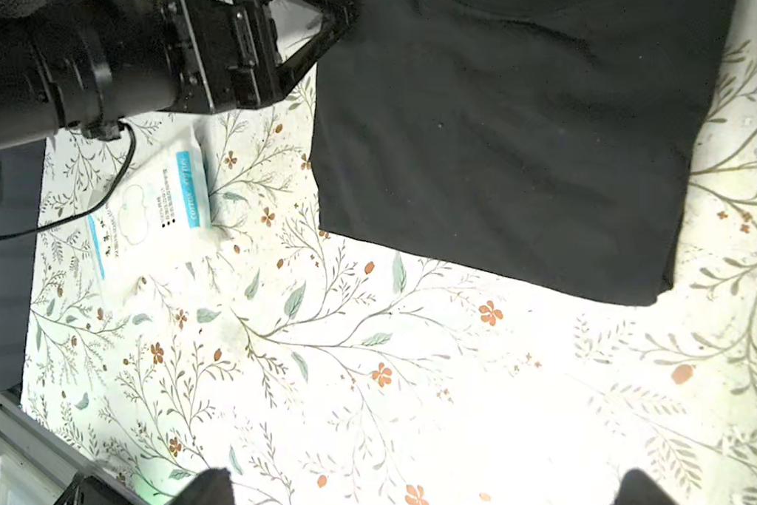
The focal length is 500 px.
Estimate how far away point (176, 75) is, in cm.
25.2
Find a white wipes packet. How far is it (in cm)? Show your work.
Pixel: (150, 230)
Endpoints: (127, 172), (176, 267)
Apparent size = sqrt((176 - 127)**2 + (267 - 172)**2) = 107 px
Real size ~ 8.7 cm
Distance = focal length * real size / apparent size = 500 * 8.7 / 107 = 40.7 cm
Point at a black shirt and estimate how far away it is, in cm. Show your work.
Pixel: (515, 85)
Endpoints: (354, 4), (721, 47)
Apparent size = sqrt((721 - 354)**2 + (47 - 4)**2) = 370 px
Real size ~ 20.8 cm
Distance = focal length * real size / apparent size = 500 * 20.8 / 370 = 28.1 cm
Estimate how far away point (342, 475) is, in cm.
34.5
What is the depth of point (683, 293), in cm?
24.6
